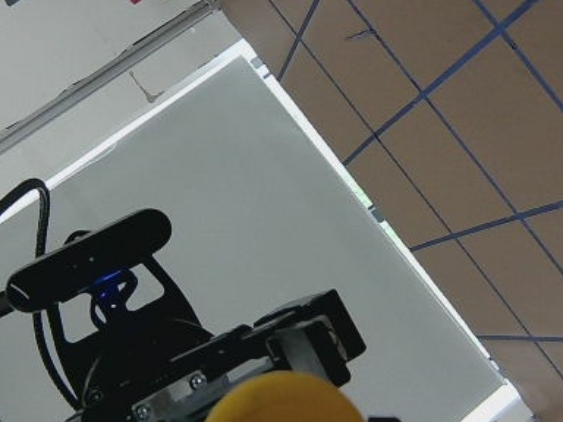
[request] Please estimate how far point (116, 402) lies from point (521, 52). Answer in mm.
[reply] 731 millimetres.
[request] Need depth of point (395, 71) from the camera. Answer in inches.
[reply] 43.3 inches.
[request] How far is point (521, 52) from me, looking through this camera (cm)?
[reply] 83.7 centimetres.
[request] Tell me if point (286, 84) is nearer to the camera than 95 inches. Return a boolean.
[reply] True
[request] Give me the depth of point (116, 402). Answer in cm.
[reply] 25.2 centimetres.
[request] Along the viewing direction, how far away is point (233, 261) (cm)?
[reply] 261.3 centimetres.
